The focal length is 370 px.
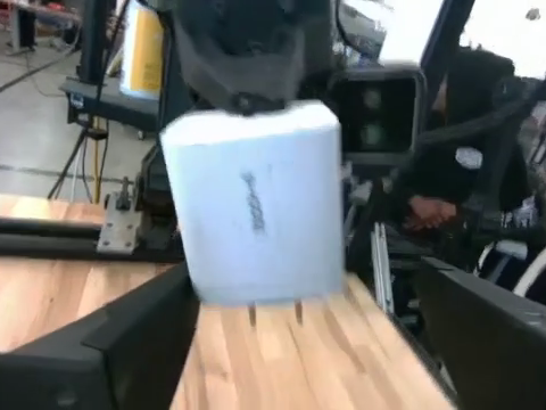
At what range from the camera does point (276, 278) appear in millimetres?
92

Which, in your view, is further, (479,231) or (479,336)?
(479,231)

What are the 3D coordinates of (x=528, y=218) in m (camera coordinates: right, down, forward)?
(0.892, 0.045, 1.261)

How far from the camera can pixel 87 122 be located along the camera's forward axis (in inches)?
35.98

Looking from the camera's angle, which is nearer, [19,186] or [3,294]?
[3,294]

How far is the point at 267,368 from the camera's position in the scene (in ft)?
1.45

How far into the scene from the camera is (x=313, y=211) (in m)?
0.09

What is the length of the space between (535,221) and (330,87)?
4.630ft

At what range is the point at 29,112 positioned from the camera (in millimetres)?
3467

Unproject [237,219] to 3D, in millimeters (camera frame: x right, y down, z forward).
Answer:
(-8, 3, 87)

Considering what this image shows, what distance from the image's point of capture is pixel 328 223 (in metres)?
0.09

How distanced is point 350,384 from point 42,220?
0.50 metres

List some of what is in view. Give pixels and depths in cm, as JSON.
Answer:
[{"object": "white block", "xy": [251, 205], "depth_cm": 8.6}]

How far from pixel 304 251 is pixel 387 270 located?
592 mm

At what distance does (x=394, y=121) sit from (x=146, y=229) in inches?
18.84

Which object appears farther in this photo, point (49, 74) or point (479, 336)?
point (49, 74)

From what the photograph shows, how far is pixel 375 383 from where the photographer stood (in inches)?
18.19

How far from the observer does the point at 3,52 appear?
4.59 metres
